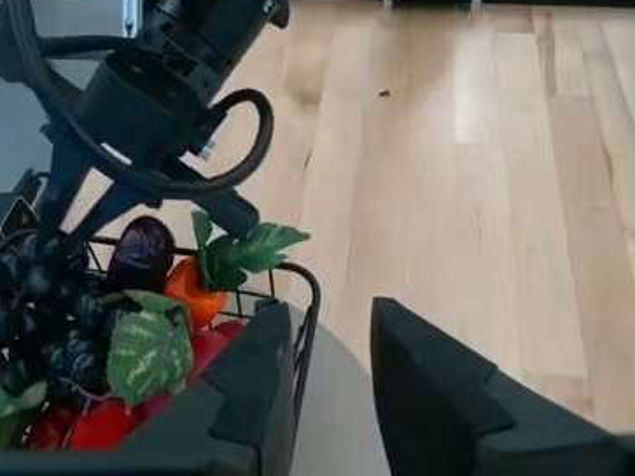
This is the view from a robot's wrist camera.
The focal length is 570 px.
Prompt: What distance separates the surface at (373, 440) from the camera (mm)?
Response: It's 414 mm away.

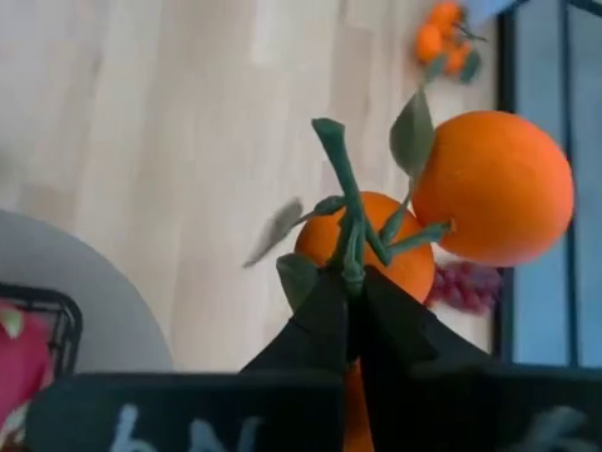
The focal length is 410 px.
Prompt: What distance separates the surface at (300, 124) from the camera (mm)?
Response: It's 443 mm away.

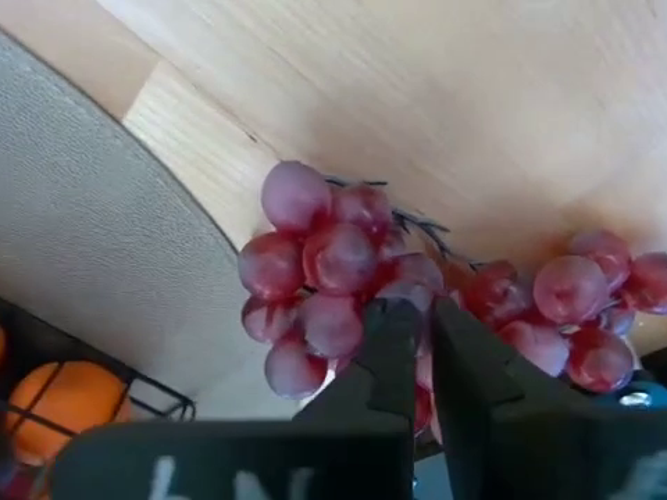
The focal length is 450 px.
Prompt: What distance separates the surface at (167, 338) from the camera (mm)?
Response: It's 199 mm away.

